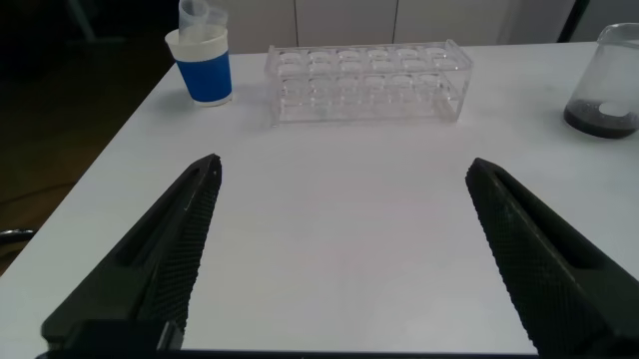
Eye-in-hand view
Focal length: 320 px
From the lens, point column 561, row 240 is about 3 in away.
From the lens, point column 248, row 318 is about 9 in away.
From the lens, point column 572, row 18 is about 52 in away.
From the lens, point column 567, row 233 is about 3 in away.
From the lens, point column 75, row 118 is about 78 in away.
From the lens, point column 440, row 101 is about 16 in away.
